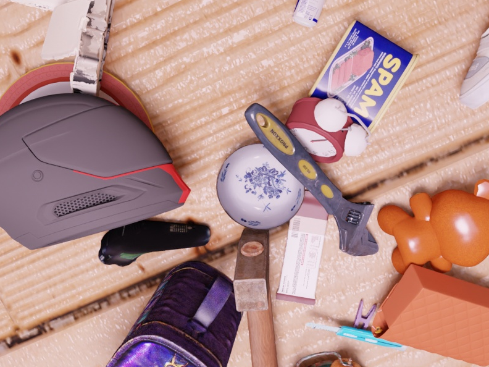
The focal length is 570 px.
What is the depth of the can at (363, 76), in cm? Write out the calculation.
Opposite edges: (417, 54), (370, 132)
Real size across the line of sight ~ 11.5 cm
Size in pixels = sqrt((417 - 370)**2 + (132 - 54)**2) = 91 px
Distance from the camera = focal length * real size / size in pixels = 570 * 11.5 / 91 = 72.0 cm
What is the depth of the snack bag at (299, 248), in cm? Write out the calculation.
Opposite edges: (308, 191), (289, 301)
Real size across the line of sight ~ 15.2 cm
Size in pixels = sqrt((308 - 289)**2 + (301 - 191)**2) = 112 px
Distance from the camera = focal length * real size / size in pixels = 570 * 15.2 / 112 = 77.4 cm
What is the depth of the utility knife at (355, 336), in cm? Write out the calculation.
Opposite edges: (308, 322), (406, 346)
Real size across the line of sight ~ 13.8 cm
Size in pixels = sqrt((406 - 308)**2 + (346 - 322)**2) = 101 px
Distance from the camera = focal length * real size / size in pixels = 570 * 13.8 / 101 = 77.9 cm
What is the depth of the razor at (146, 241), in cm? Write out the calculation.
Opposite edges: (98, 255), (209, 227)
Real size across the line of sight ~ 15.6 cm
Size in pixels = sqrt((209 - 98)**2 + (255 - 227)**2) = 114 px
Distance from the camera = focal length * real size / size in pixels = 570 * 15.6 / 114 = 78.0 cm
